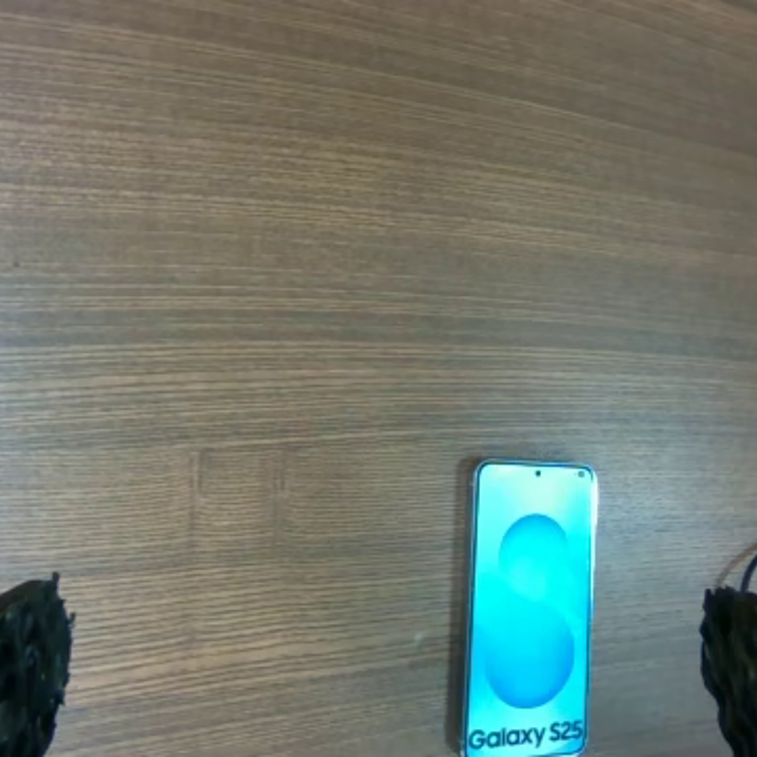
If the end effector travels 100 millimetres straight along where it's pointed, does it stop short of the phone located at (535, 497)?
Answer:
Yes
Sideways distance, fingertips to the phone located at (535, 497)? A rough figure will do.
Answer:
69 millimetres right
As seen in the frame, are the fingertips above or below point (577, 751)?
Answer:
Above
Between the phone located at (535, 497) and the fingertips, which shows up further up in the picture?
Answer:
The phone located at (535, 497)
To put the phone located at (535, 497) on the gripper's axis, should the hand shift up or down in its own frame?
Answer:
Down
